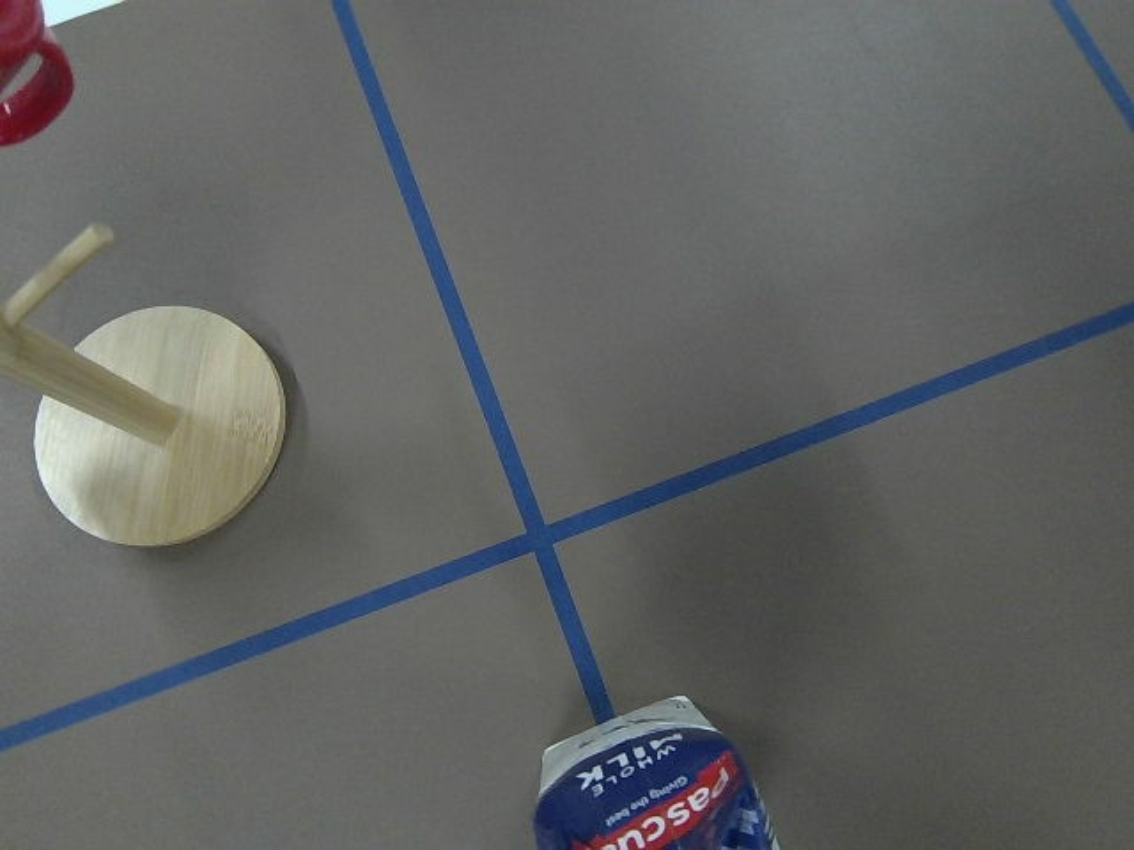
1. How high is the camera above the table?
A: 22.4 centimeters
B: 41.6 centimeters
B
